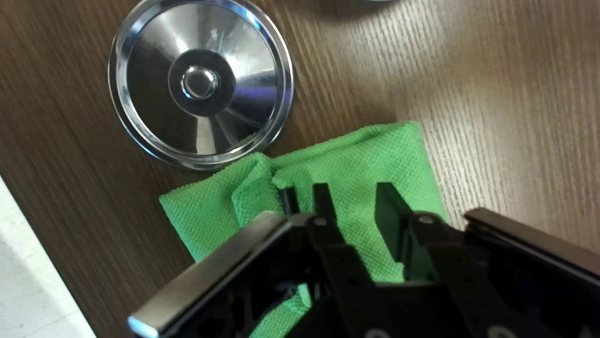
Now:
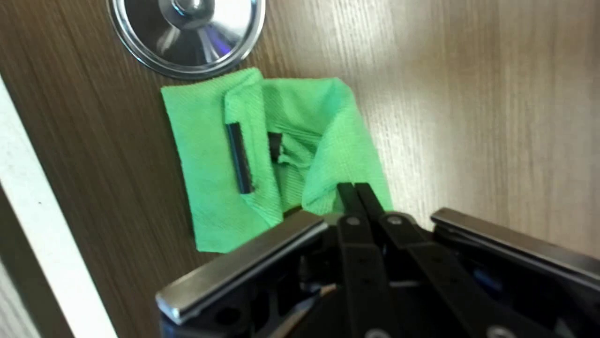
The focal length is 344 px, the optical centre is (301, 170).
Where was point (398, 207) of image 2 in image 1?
hidden
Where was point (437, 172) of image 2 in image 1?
hidden
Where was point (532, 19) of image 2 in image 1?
out of view
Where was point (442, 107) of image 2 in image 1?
[530, 166]
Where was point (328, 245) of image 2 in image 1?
on the gripper
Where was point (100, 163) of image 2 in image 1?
[120, 267]
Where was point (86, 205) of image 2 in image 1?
[110, 313]
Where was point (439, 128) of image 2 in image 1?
[528, 192]
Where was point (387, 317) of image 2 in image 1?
on the gripper
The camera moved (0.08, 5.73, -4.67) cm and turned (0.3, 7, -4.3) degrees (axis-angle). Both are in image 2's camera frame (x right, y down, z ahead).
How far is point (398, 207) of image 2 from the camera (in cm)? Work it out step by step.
Same point in image 1: hidden, so can't triangulate
Depth: about 28.3 cm
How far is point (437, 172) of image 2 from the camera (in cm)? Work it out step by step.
Same point in image 1: hidden, so can't triangulate
Depth: about 28.0 cm
